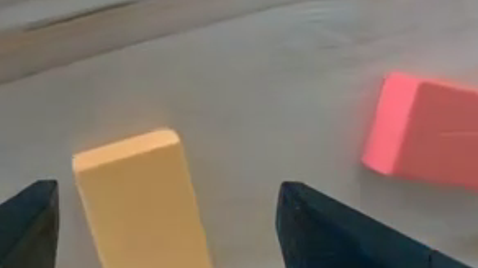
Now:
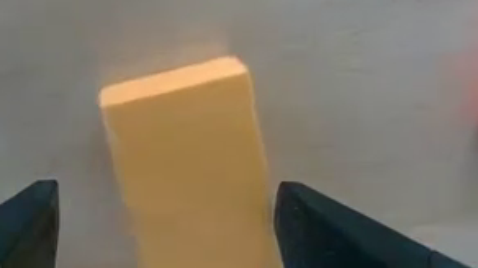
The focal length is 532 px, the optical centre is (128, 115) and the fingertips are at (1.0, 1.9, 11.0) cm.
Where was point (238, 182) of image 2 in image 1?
[180, 221]
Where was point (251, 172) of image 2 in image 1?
[188, 213]
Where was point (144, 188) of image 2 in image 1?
[110, 228]
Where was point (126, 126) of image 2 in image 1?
[93, 184]
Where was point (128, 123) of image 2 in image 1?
[94, 182]
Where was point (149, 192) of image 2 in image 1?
[113, 230]
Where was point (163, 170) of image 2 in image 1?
[122, 214]
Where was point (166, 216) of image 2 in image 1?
[127, 247]
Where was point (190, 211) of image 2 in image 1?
[145, 243]
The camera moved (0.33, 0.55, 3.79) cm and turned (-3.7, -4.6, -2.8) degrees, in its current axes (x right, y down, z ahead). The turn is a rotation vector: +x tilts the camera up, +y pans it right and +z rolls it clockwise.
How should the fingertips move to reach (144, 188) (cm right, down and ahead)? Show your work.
Match in image 1: (110, 228)
Lens distortion: small
Corrected for the turn = (110, 228) rotated by (3.7, 4.6, 2.8) degrees = (148, 193)
Disparity in y = 193 - 188 = 5 px, too small to triangulate
Depth ~ 11.1 cm
Right of the camera = (x - centre x) * depth / focal length = (144 - 128) * 11.1 / 532 = 0.3 cm
Down from the camera = (y - centre y) * depth / focal length = (188 - 115) * 11.1 / 532 = 1.5 cm
From the fingertips = (right, down, depth) - fingertips = (0.3, 1.5, 11.1) - (1.0, 1.9, 11.0) = (-0.7, -0.4, 0.1) cm
Would closing now pinch that exact spot? yes
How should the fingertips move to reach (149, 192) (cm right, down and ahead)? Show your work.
Match in image 1: (113, 230)
Lens distortion: small
Corrected for the turn = (113, 230) rotated by (3.7, 4.6, 2.8) degrees = (151, 195)
Disparity in y = 195 - 192 = 3 px, too small to triangulate
Depth ~ 11.1 cm
Right of the camera = (x - centre x) * depth / focal length = (149 - 128) * 11.1 / 532 = 0.4 cm
Down from the camera = (y - centre y) * depth / focal length = (192 - 115) * 11.1 / 532 = 1.6 cm
From the fingertips = (right, down, depth) - fingertips = (0.4, 1.6, 11.1) - (1.0, 1.9, 11.0) = (-0.6, -0.3, 0.1) cm
Would closing now pinch that exact spot? yes
